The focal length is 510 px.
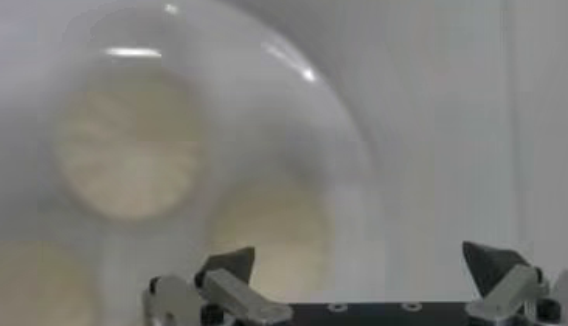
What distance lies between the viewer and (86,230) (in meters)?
0.296

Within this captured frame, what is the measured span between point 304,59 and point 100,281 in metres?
0.195

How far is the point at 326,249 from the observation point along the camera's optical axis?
0.363 m

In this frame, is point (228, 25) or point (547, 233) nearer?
point (228, 25)

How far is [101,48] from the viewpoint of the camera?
0.969ft

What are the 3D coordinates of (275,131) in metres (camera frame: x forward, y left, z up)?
(0.348, 0.005, 0.022)

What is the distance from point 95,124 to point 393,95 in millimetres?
236

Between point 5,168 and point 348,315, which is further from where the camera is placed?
point 5,168

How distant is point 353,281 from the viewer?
1.205 feet

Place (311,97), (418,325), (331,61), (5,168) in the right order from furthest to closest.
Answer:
1. (331,61)
2. (311,97)
3. (5,168)
4. (418,325)

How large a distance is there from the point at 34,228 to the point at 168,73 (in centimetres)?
11.2

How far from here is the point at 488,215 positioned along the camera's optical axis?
47.1cm

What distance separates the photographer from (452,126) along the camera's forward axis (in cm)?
45.5

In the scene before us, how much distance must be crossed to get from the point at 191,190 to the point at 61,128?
3.21 inches

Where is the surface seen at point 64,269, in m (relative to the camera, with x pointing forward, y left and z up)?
(0.290, 0.117, -0.057)

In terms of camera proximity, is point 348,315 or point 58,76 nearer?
point 348,315

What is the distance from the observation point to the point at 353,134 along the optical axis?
38.3cm

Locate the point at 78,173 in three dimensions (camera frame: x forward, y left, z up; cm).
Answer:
(29.6, 11.3, -0.5)

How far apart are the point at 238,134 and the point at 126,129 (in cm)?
6.9

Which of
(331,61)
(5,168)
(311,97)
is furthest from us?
(331,61)

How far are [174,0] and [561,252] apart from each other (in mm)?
395

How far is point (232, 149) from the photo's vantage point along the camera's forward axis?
0.339 m

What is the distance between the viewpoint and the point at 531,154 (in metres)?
0.471
